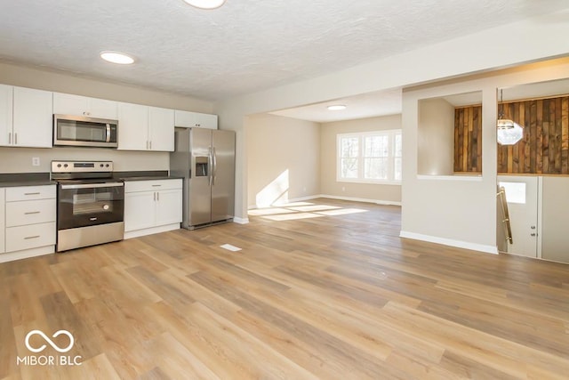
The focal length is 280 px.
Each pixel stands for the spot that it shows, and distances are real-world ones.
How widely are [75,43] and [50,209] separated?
204 centimetres

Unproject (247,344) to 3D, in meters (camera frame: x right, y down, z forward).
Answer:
(-0.24, 0.99, 1.81)

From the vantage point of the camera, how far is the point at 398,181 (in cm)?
796

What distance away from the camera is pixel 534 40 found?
8.34 feet

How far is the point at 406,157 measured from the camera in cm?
438

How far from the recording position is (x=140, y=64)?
3725 millimetres

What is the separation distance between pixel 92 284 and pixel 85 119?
2.48 metres

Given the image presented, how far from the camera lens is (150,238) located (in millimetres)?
4461

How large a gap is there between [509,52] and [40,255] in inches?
224

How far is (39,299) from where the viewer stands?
2.42 m

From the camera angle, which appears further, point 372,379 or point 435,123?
point 435,123

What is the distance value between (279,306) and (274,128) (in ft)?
20.6

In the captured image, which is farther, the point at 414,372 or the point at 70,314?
the point at 70,314

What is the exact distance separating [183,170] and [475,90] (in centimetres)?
461

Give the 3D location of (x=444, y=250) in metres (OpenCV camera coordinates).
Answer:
(2.14, 0.81, 3.79)

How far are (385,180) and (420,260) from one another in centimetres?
518

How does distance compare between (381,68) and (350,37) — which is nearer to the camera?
(350,37)

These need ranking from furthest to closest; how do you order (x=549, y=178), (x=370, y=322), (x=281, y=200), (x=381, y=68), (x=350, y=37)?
1. (x=281, y=200)
2. (x=549, y=178)
3. (x=381, y=68)
4. (x=350, y=37)
5. (x=370, y=322)

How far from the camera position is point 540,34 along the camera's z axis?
251cm

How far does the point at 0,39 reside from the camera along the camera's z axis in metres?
2.99

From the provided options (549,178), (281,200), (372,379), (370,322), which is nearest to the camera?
(372,379)

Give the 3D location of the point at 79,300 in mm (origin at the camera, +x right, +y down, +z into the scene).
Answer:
(-1733, 932, 2402)

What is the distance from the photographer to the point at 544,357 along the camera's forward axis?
1705 millimetres
